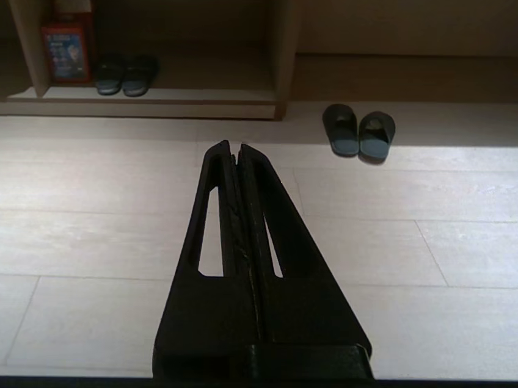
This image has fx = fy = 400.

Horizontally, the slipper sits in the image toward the right.
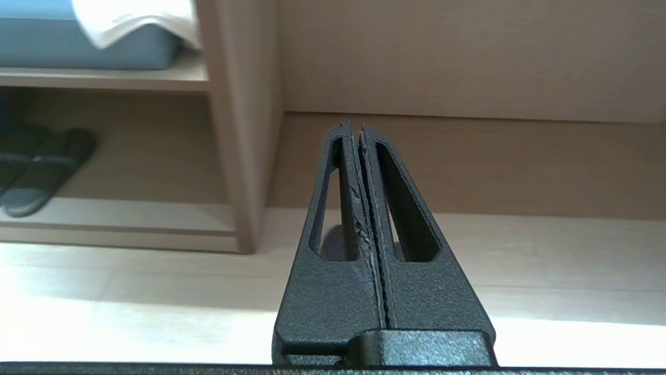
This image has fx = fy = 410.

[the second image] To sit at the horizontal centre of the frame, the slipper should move right.
